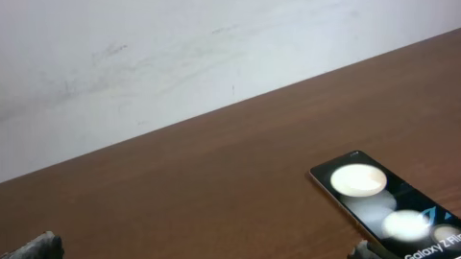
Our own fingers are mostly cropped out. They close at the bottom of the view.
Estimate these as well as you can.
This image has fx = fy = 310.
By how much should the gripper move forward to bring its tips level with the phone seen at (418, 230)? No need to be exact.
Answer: 14cm
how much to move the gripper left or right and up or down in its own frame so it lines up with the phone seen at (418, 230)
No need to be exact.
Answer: 18cm right and 11cm down
